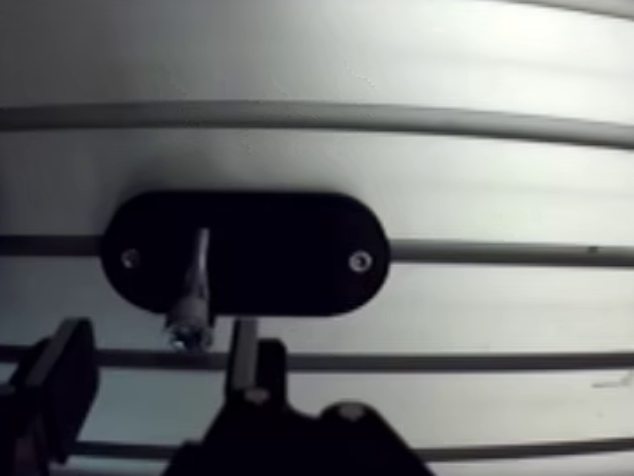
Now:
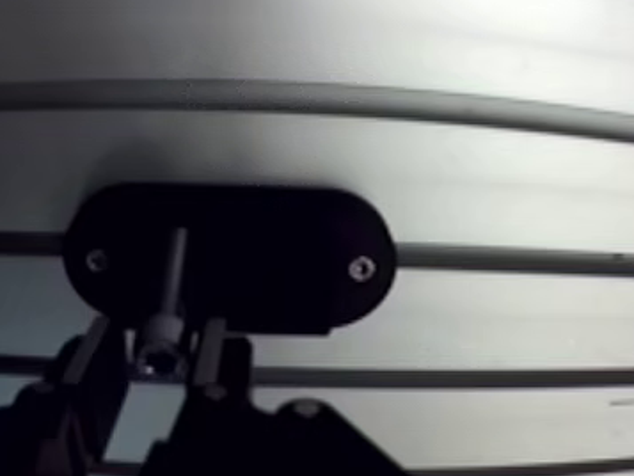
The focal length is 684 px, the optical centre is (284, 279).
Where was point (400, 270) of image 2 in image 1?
[394, 264]
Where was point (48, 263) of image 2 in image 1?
[88, 262]
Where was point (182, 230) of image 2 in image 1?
[205, 230]
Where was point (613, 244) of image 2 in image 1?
[585, 237]
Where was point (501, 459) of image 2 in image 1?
[494, 438]
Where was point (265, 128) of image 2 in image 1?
[275, 142]
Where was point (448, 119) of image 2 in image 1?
[433, 131]
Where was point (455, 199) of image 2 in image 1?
[441, 201]
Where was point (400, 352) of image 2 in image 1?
[398, 338]
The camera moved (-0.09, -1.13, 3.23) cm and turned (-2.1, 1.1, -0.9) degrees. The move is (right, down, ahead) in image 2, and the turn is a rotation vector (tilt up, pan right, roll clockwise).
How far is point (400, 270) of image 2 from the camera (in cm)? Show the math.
Same point in image 1: (394, 264)
Lens distortion: small
Without the rotation = (394, 264) rotated by (2.1, -1.1, 0.9) degrees = (381, 241)
Parallax in y = 241 - 270 = -29 px
Pixels from centre = 241 - 279 = -38 px
Depth = (focal length * move down - pixels from centre * move ahead) / parallax = (684 * (-1.13) - (-38) * 3.23) / (-29) = (-772.92 - (-122.74)) / (-29) = -650.18 / (-29) = 22.4 cm
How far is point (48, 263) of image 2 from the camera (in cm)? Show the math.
Same point in image 1: (88, 262)
Lens distortion: too large to triangulate
Depth by eye: about 21.8 cm
